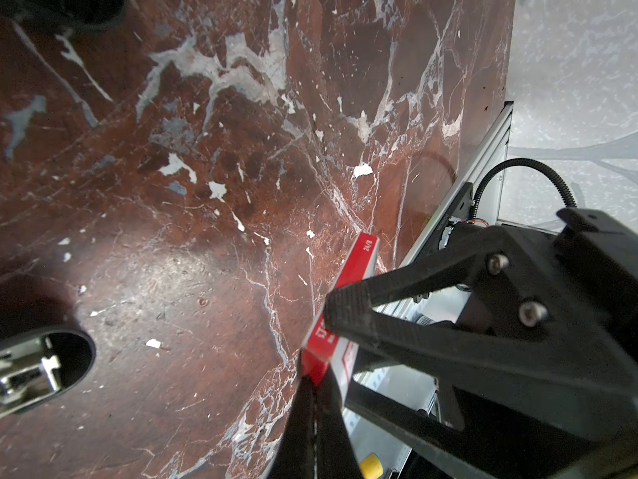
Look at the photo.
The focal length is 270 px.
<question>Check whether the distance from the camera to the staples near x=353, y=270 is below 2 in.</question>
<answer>no</answer>
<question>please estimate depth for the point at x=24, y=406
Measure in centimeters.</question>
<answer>8.8 cm from the camera.</answer>
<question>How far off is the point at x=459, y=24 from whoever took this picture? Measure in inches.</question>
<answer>About 11.4 in.</answer>
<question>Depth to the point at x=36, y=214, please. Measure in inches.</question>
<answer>Depth: 3.9 in.</answer>
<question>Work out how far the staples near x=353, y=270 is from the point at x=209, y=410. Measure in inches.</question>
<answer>The distance is about 5.7 in.</answer>
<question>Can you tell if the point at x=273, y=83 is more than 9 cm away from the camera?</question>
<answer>yes</answer>
